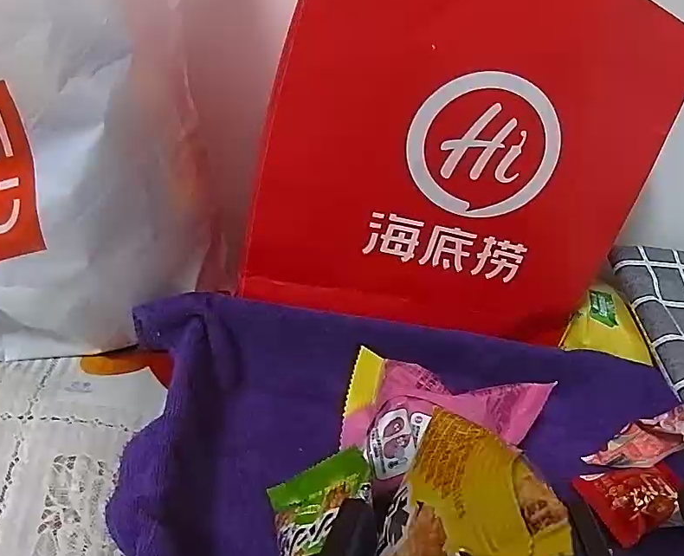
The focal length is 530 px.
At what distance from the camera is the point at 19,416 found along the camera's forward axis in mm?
236

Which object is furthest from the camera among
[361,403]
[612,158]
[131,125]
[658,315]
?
[658,315]

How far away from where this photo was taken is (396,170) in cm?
27.7

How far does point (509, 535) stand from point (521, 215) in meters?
0.236

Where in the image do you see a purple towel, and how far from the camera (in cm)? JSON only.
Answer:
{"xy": [230, 400], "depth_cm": 27.7}

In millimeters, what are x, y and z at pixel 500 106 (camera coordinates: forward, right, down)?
(258, 77, -91)

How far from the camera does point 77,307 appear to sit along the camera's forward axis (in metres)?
0.260

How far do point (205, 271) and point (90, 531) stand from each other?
0.172m

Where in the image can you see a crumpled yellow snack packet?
(463, 529)

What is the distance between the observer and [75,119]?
0.207 meters

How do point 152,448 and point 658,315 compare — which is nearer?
point 152,448

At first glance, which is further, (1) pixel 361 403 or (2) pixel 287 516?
(1) pixel 361 403

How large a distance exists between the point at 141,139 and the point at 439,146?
149 mm

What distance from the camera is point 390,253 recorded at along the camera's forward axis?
0.996 ft

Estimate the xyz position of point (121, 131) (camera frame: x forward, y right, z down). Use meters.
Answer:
(0.223, -0.102, -0.069)

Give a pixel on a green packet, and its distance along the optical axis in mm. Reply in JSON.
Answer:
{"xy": [312, 501], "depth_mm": 191}

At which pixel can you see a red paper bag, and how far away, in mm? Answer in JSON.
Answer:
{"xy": [463, 122], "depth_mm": 263}

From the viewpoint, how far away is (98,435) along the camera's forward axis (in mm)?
239

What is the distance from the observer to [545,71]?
0.248 meters

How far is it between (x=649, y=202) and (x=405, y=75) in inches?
11.71

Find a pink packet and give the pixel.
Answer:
(448,400)

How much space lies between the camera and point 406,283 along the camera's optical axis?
31.5cm
